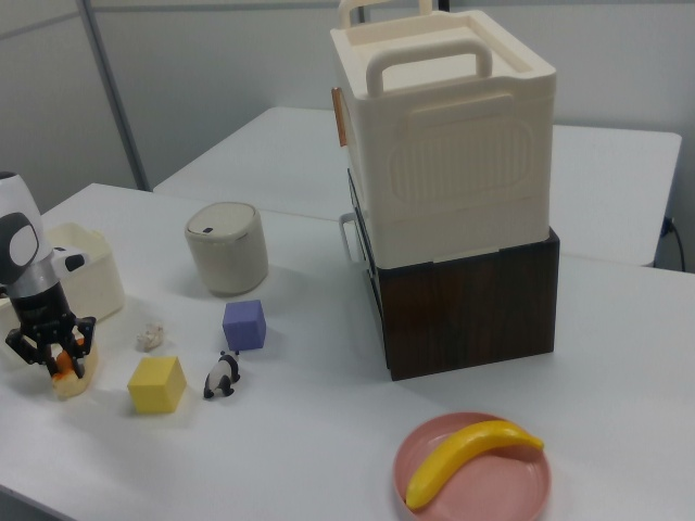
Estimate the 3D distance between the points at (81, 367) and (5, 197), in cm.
32.2
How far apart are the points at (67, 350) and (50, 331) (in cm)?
4.1
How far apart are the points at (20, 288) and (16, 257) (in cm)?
10.8
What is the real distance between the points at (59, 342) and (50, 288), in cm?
9.3
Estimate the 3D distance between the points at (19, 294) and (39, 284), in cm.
3.2
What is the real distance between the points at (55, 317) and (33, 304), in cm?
4.1
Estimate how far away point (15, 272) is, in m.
0.878
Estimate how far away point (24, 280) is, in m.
0.960
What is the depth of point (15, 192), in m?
0.918
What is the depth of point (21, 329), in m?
1.033
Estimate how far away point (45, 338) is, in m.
1.045
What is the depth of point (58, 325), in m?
1.038
